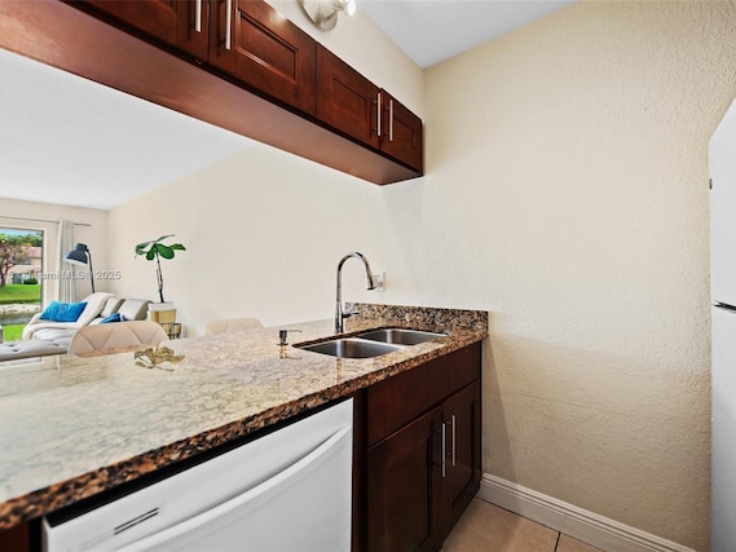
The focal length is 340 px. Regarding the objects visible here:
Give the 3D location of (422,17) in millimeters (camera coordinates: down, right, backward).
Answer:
(-1318, 276, -1756)

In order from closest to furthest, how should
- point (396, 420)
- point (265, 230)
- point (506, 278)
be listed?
point (396, 420)
point (506, 278)
point (265, 230)

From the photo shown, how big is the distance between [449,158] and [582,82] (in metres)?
0.71

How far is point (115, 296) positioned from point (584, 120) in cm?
680

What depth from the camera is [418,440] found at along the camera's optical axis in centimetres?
127

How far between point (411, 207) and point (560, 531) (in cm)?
186

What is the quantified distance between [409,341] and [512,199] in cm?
97

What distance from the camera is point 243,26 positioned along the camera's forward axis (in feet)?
3.66

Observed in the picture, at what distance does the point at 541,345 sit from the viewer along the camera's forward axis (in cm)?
175

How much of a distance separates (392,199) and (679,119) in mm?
1413

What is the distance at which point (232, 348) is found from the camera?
1.37m

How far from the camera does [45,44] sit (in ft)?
3.07

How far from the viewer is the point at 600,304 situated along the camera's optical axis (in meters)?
1.60

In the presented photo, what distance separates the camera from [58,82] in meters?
2.38

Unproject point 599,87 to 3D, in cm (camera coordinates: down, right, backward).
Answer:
(-88, 108, -160)

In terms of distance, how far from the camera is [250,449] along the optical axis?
2.34 ft

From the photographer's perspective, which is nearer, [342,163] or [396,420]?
[396,420]

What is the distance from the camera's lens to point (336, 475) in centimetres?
93

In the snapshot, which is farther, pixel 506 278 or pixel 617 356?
pixel 506 278

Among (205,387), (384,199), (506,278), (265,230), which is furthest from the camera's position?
(265,230)

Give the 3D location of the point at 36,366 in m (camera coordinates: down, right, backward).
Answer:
(0.29, -1.05, -1.10)

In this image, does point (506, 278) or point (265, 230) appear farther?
point (265, 230)

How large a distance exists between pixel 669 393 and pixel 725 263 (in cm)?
65
